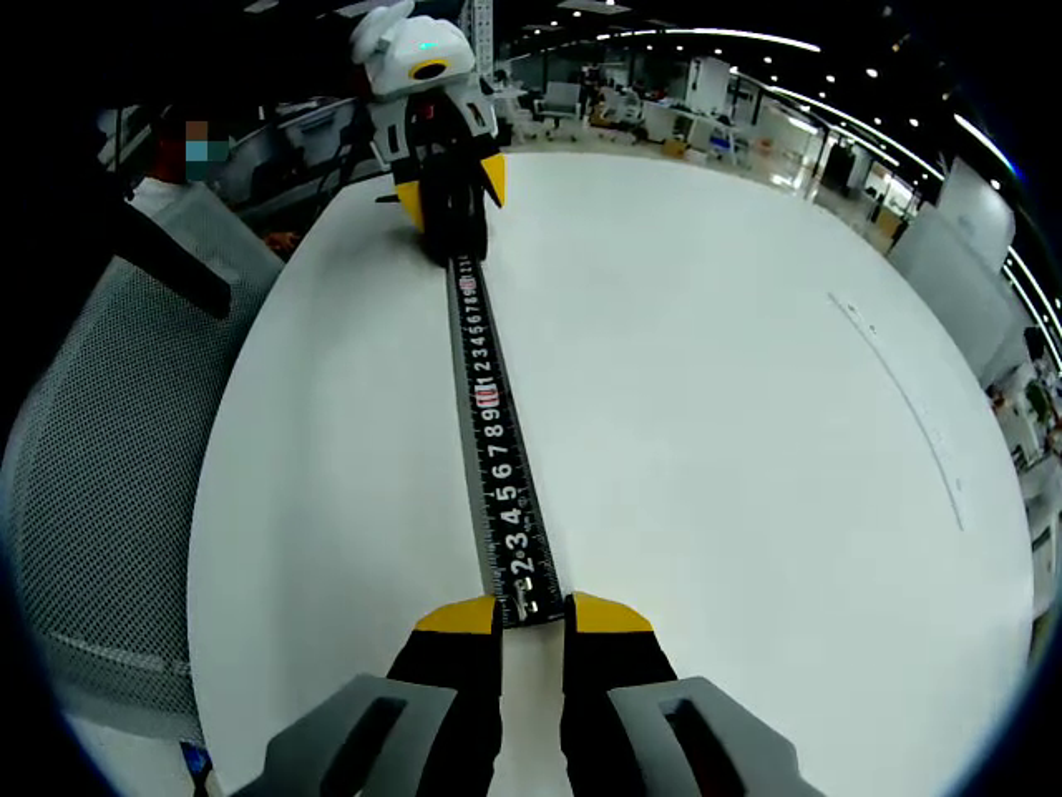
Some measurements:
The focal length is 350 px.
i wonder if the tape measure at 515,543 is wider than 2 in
Nope.

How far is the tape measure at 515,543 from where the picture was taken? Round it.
0.13 m.

